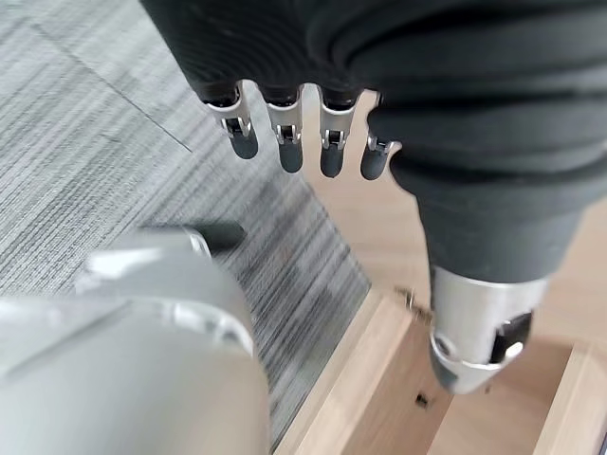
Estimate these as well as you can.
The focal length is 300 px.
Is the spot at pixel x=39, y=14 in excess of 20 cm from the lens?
Yes

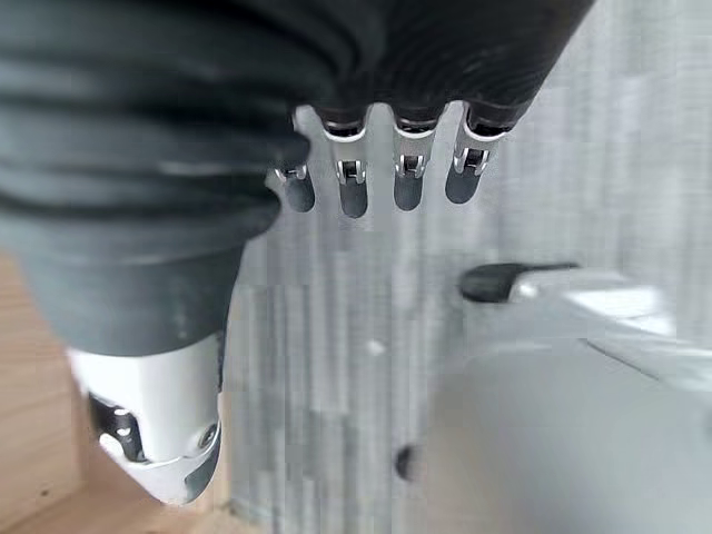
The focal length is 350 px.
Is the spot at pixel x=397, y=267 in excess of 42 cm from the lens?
Yes

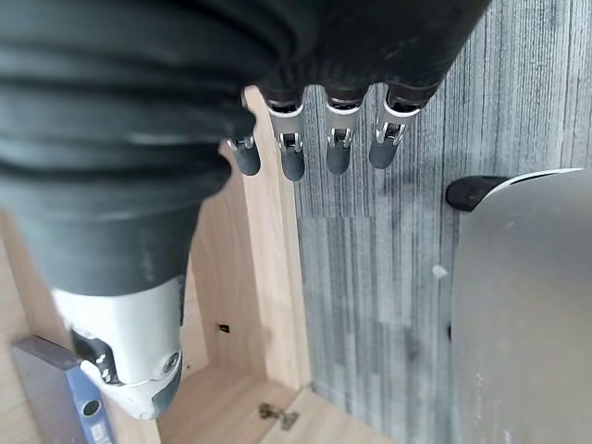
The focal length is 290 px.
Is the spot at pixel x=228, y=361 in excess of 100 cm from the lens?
No

